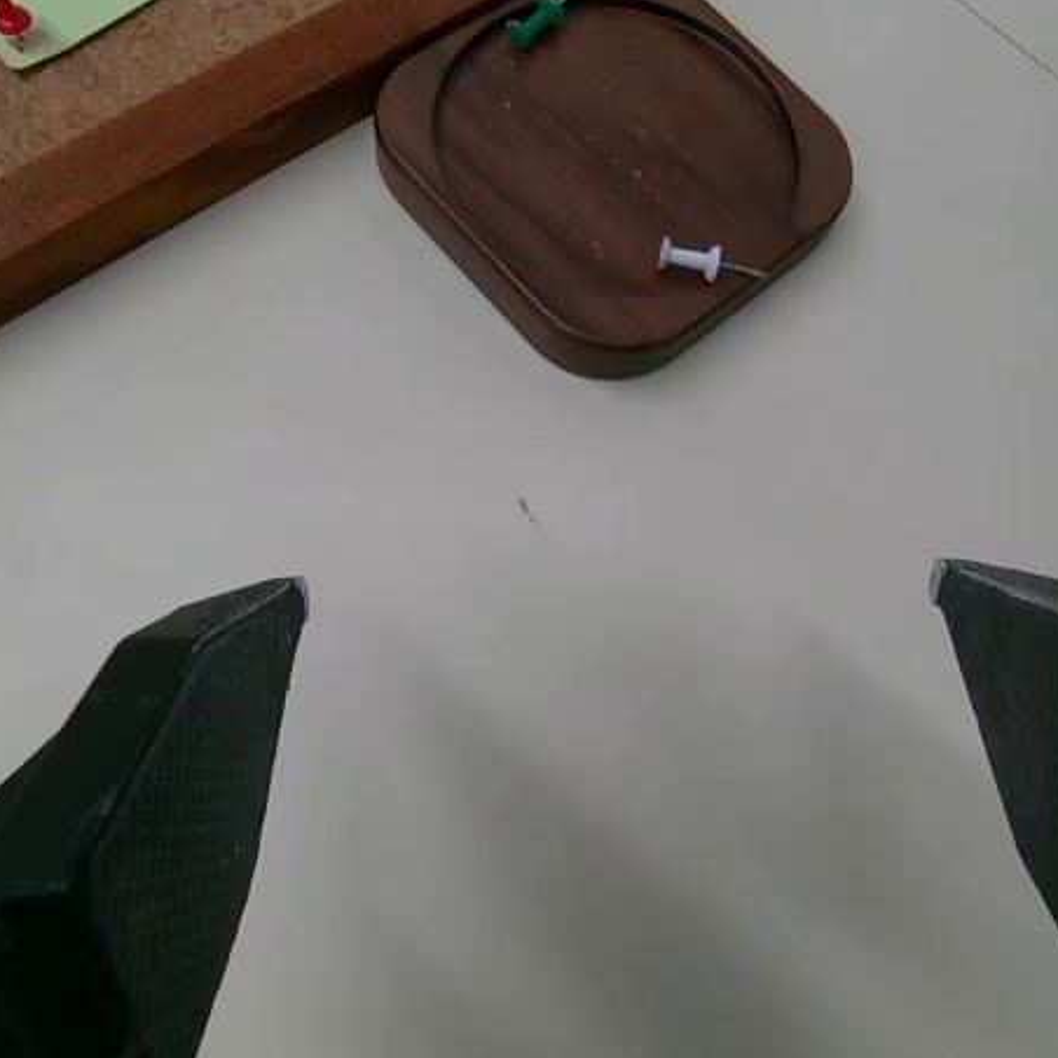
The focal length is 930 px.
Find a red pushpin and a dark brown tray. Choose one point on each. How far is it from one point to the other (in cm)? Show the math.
Red pushpin: pixel (10, 17), depth ≈ 18.5 cm
Dark brown tray: pixel (551, 165), depth ≈ 20.0 cm
Gap across the image ≈ 11.3 cm
Depth gap = 20.0 - 18.5 = 1.5 cm
Straight-line distance = √(gap across the image² + depth gap²) = √(11.3² + 1.5²) = 11.4 cm
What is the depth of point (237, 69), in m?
0.193
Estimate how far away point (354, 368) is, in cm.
18.7
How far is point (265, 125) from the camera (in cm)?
19.0
